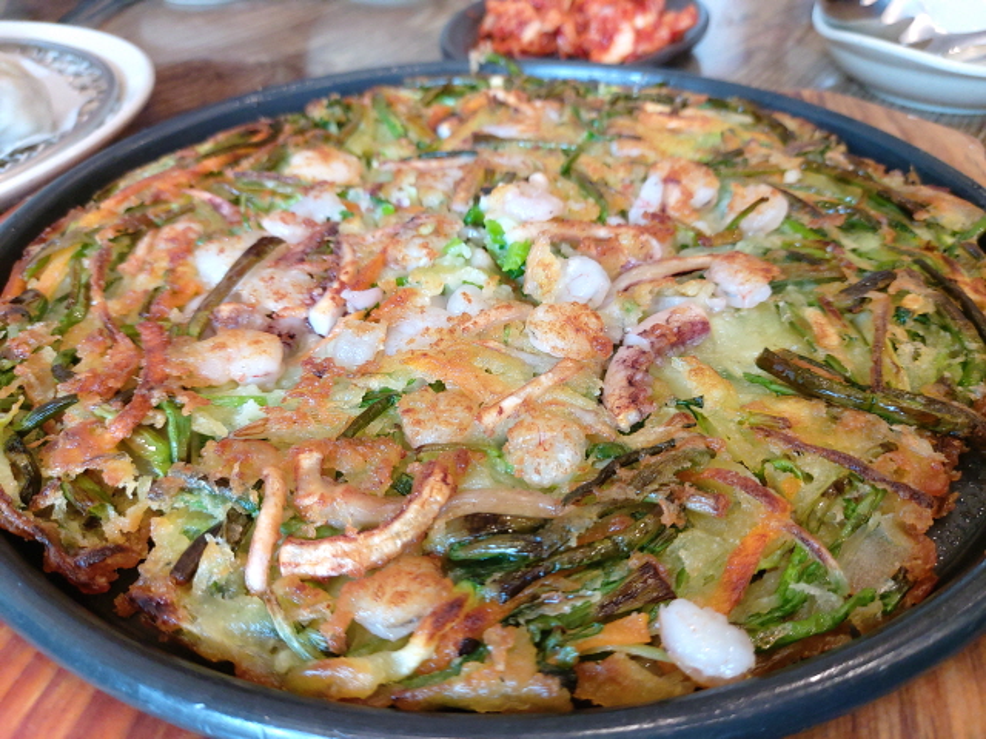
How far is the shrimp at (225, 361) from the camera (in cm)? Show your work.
Endpoints: (168, 356), (283, 358)
Actual span ~ 2.7 cm
Span in the image = sqrt((283 - 168)**2 + (358 - 356)**2) = 115 px
Focal length ~ 710 px
Distance from the camera = focal length * actual span / span in the image = 710 * 2.7 / 115 = 16.7 cm
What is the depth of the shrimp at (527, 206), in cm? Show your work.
Endpoints: (486, 223), (562, 199)
Actual span ~ 2.7 cm
Span in the image = sqrt((562 - 486)**2 + (223 - 199)**2) = 80 px
Distance from the camera = focal length * actual span / span in the image = 710 * 2.7 / 80 = 24.0 cm
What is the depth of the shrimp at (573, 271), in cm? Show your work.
Endpoints: (526, 260), (604, 298)
Actual span ~ 2.5 cm
Span in the image = sqrt((604 - 526)**2 + (298 - 260)**2) = 87 px
Distance from the camera = focal length * actual span / span in the image = 710 * 2.5 / 87 = 20.4 cm
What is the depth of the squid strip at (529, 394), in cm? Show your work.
Endpoints: (481, 426), (576, 360)
Actual span ~ 2.6 cm
Span in the image = sqrt((576 - 481)**2 + (426 - 360)**2) = 116 px
Distance from the camera = focal length * actual span / span in the image = 710 * 2.6 / 116 = 15.9 cm
